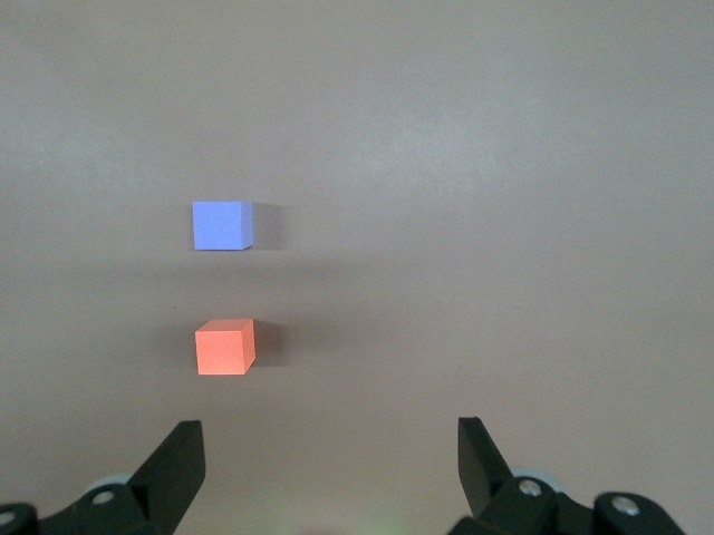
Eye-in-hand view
Question: If this photo were mirrored left to right, would the orange block at <223, 347> end up on the left half? Format: JSON
Answer: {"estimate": "no"}

Question: If the image is covered over from the top downward, is the orange block at <223, 347> hidden before the purple block at <222, 225>? Format: JSON
Answer: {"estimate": "no"}

Question: Turning the image 90 degrees counterclockwise, in which half would the orange block at <223, 347> land, top or bottom? Format: JSON
Answer: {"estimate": "bottom"}

Question: To fix the centring error on the purple block at <222, 225>, should the camera be rotated right or left? Format: JSON
Answer: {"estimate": "left"}

